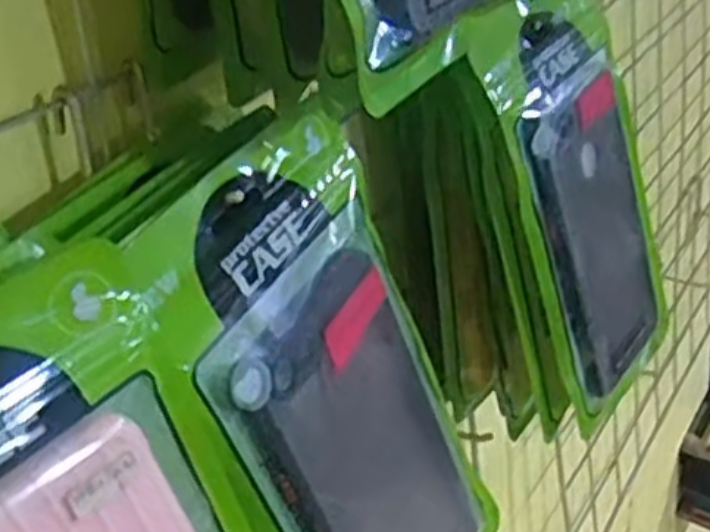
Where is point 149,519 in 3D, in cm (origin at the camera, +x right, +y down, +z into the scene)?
(-5.3, 6.6, 24.5)

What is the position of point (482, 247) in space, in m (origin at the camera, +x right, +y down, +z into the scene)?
(0.062, -0.009, 0.453)

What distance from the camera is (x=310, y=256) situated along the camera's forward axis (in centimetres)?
30.9

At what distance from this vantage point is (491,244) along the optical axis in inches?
17.65

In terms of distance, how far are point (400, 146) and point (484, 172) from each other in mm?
41

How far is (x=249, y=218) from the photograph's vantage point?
29.0cm

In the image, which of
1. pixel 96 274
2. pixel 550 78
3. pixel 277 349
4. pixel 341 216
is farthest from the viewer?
pixel 550 78

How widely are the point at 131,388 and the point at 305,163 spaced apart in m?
0.103

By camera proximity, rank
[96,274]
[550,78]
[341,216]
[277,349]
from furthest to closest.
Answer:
[550,78] → [341,216] → [277,349] → [96,274]

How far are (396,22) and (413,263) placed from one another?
0.217 meters

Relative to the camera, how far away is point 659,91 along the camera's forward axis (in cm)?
77.4

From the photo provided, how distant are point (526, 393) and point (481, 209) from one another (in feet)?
0.364

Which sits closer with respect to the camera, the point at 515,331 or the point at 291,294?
the point at 291,294

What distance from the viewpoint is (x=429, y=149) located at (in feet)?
1.407

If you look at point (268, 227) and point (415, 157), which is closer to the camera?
point (268, 227)

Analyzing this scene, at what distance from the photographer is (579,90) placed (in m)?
0.445

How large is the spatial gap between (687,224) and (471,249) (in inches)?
20.42

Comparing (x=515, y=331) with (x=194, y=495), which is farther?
(x=515, y=331)

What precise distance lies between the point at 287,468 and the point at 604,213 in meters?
0.255

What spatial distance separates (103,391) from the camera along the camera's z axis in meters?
0.239

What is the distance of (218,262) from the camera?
280 millimetres

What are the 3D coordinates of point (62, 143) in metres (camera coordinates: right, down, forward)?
(-0.093, -0.039, 0.302)

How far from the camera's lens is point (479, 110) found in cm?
40.5
